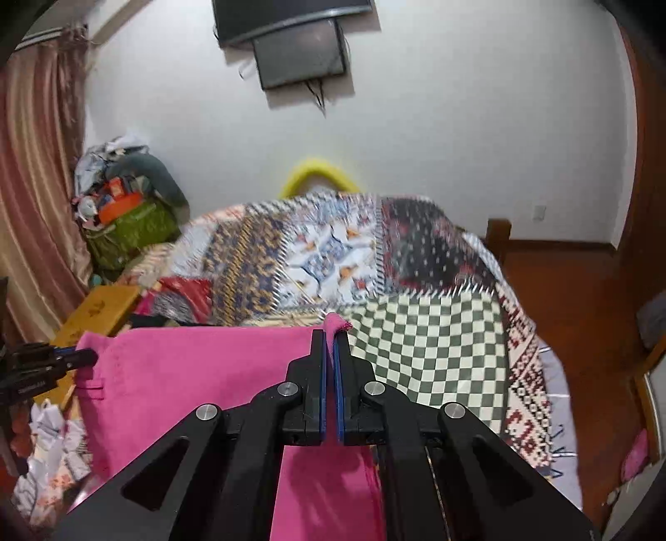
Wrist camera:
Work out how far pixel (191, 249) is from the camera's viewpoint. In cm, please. Estimated at 57.6 centimetres.
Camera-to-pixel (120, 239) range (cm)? Close to 112.4 centimetres.
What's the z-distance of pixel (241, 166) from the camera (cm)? It's 126.4 centimetres away.
